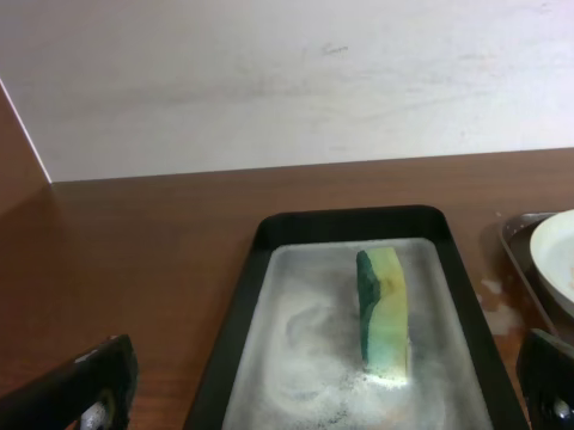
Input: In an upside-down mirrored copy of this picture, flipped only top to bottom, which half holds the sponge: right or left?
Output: Right.
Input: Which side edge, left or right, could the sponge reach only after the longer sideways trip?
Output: Left.
